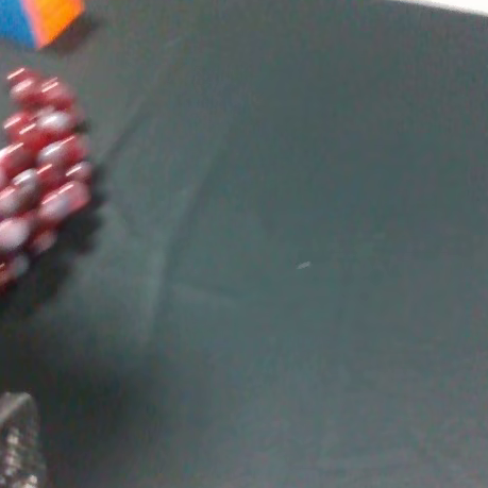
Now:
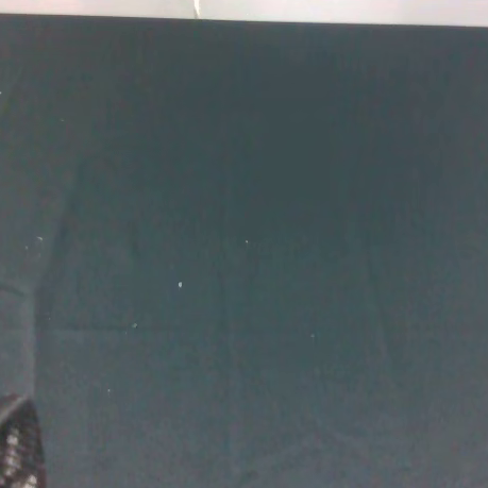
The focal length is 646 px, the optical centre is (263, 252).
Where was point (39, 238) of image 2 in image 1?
[177, 195]
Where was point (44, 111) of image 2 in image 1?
[205, 73]
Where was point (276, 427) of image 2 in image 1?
[373, 431]
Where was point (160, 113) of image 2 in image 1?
[314, 92]
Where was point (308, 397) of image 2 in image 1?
[412, 408]
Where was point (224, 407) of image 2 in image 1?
[325, 398]
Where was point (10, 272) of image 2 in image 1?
[148, 222]
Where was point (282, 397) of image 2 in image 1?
[384, 402]
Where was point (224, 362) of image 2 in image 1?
[333, 353]
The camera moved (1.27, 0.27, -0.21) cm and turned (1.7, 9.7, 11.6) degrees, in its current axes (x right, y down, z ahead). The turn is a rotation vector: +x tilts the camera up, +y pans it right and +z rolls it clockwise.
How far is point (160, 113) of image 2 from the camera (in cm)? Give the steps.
Match in image 1: (314, 92)
Lens distortion: small
With the camera's turn undone = (314, 92) rotated by (-1.7, -9.7, -11.6) degrees = (174, 115)
Shift in x = 174 - 160 = 14 px
Pixels from centre = 174 - 263 = -89 px
Depth = (focal length * move right - pixels from centre * move ahead) / shift = (646 * 1.27 - (-89) * (-0.21)) / 14 = (820.42 - 18.69) / 14 = 801.73 / 14 = 57.3 cm
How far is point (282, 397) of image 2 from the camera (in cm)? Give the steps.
Match in image 1: (384, 402)
Lens distortion: small
With the camera's turn undone = (384, 402) rotated by (-1.7, -9.7, -11.6) degrees = (303, 403)
Shift in x = 303 - 282 = 21 px
Pixels from centre = 303 - 263 = 40 px
Depth = (focal length * move right - pixels from centre * move ahead) / shift = (646 * 1.27 - 40 * (-0.21)) / 21 = (820.42 - (-8.4)) / 21 = 828.82 / 21 = 39.5 cm
